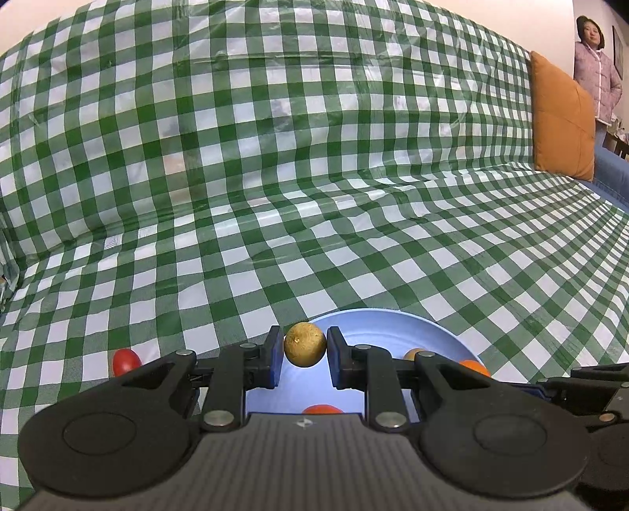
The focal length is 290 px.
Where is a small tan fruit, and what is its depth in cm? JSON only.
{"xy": [304, 341], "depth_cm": 13.4}
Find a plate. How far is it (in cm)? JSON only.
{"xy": [398, 332], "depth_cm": 25.4}
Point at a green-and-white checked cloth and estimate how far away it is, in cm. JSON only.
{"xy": [215, 173], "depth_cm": 43.6}
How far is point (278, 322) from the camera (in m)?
0.28
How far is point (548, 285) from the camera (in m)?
0.30
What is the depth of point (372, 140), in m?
0.52
